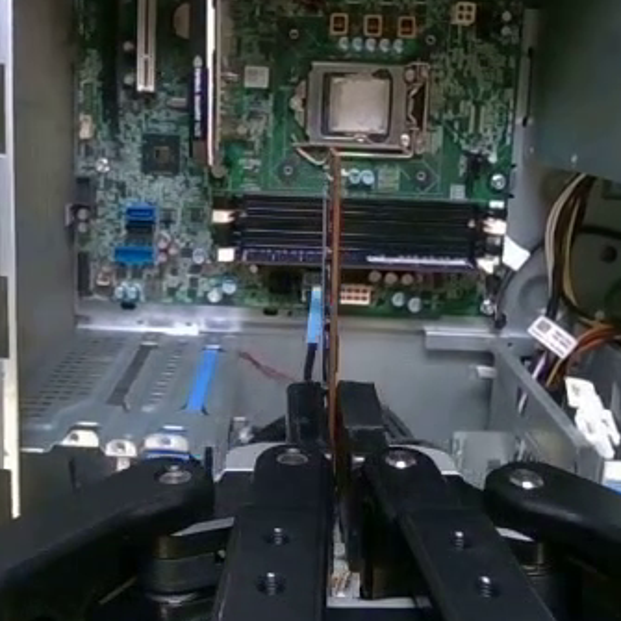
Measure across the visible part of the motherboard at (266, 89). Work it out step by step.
True span ≈ 24.2 cm
Endpoints: (79, 80), (514, 102)
Span in the image = sqrt((514 - 79)^2 + (102 - 80)^2) = 436 px
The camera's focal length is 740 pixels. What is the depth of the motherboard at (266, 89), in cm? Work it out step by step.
Depth = focal length * true span / span in the image = 740 * 24.2 / 436 = 41.1 cm
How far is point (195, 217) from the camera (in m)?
0.418
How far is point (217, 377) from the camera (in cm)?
37.2
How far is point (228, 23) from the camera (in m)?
0.352
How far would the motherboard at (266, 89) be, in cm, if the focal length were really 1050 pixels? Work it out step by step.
Depth = focal length * true span / span in the image = 1050 * 24.2 / 436 = 58.3 cm
